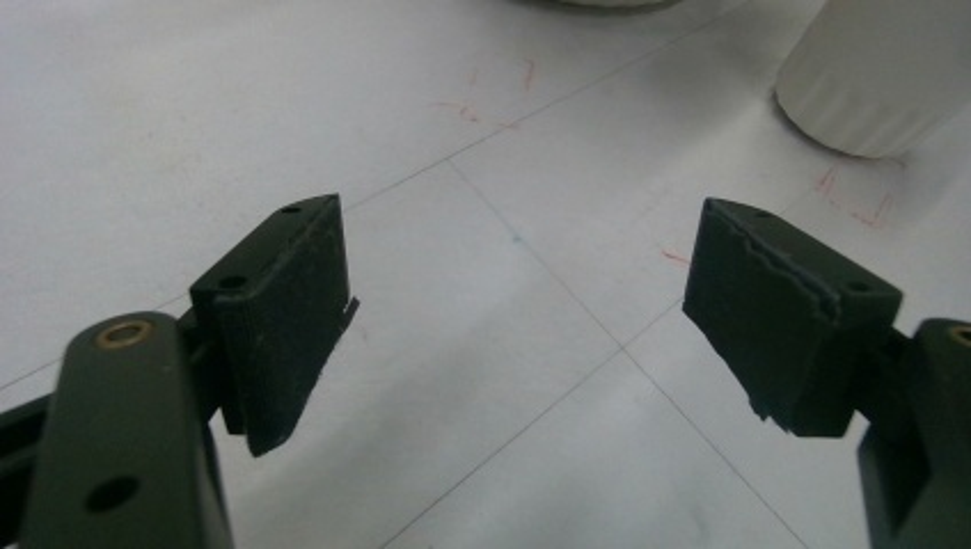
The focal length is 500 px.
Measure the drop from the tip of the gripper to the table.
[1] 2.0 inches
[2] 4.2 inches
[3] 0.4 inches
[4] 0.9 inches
1

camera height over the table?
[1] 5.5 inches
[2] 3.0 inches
1

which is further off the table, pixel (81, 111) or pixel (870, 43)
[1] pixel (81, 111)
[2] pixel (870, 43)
2

